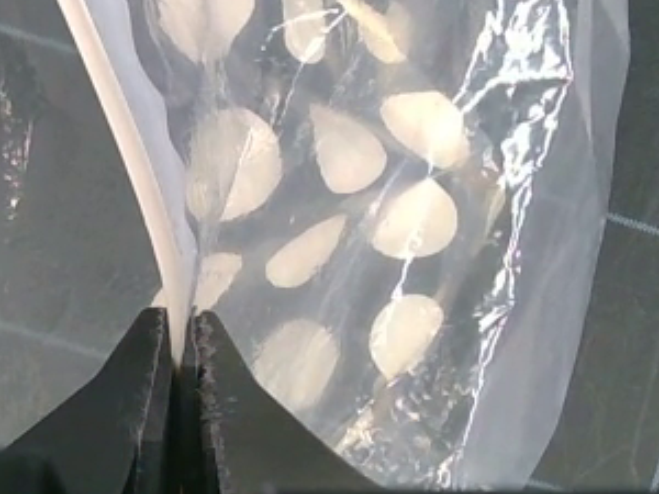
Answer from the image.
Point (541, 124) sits 34.5 cm from the camera.
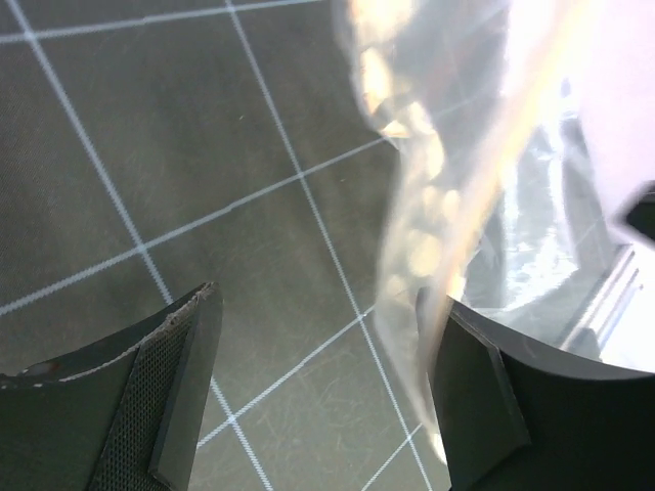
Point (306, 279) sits 26.2 cm from the camera.
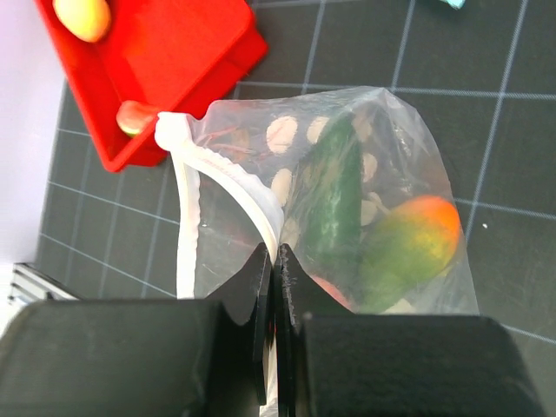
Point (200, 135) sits 17.0 cm from the camera.
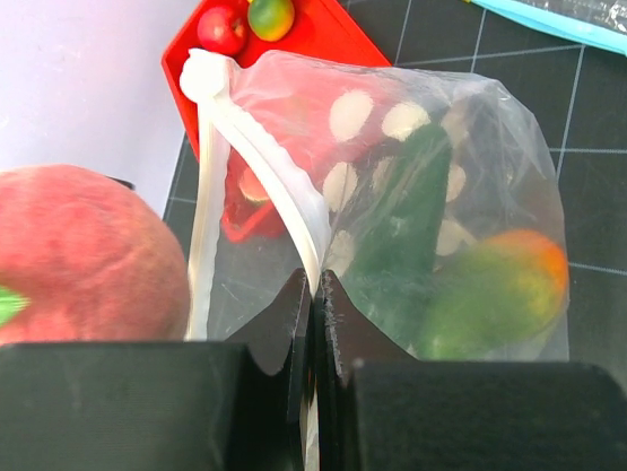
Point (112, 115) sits 77.1 cm from the camera.
